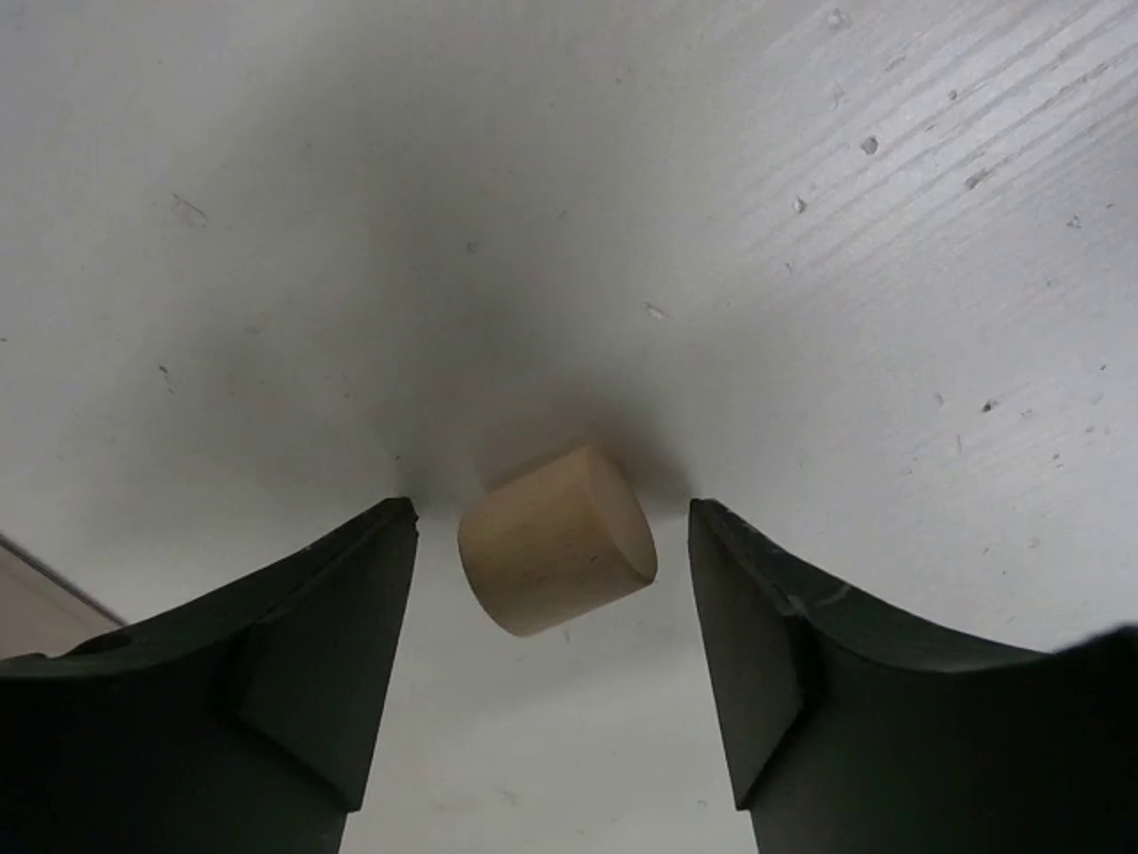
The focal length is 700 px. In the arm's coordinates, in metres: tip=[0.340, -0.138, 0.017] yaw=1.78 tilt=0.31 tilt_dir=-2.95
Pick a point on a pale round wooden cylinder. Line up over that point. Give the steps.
Pale round wooden cylinder: at (555, 543)
Spot straight below the gripper: (546, 512)
Gap right in the picture ≈ 0.002 m
Gap up in the picture ≈ 0.012 m (measured parallel to the ground, though from here the point appears below the landing spot)
Picture right, in the arm's axes = (cos(yaw), sin(yaw)) = (cos(1.78), sin(1.78)) = (-0.208, 0.978)
Picture up, in the arm's axes = (-sin(yaw), cos(yaw)) = (-0.978, -0.208)
Move = gap right * picture right + gap up * picture up = 0.002 * (-0.208, 0.978) + 0.012 * (-0.978, -0.208) = (-0.012, -0.001) m
New position = tip + move = (0.340, -0.138) + (-0.012, -0.001) = (0.328, -0.139) m
Length of the move = sqrt((-0.012)^2 + (-0.001)^2) = 0.012 m
Lined up before moving (within 0.02 m)? 0.012 < 0.02, so yes
